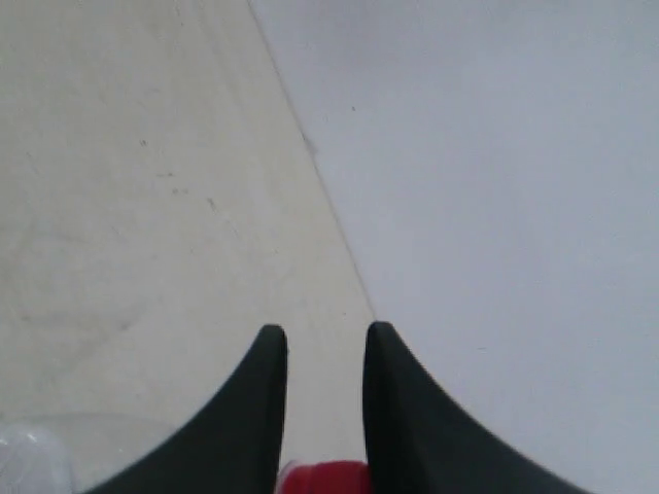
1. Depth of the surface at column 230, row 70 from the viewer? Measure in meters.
Approximately 0.423 m
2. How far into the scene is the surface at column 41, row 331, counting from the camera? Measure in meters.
Approximately 0.292 m
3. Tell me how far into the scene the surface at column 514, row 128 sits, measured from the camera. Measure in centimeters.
Approximately 33.5 cm
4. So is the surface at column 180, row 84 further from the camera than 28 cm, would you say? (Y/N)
Y
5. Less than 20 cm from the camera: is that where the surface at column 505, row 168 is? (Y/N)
N
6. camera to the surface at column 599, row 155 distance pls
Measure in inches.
Approximately 12.0 in
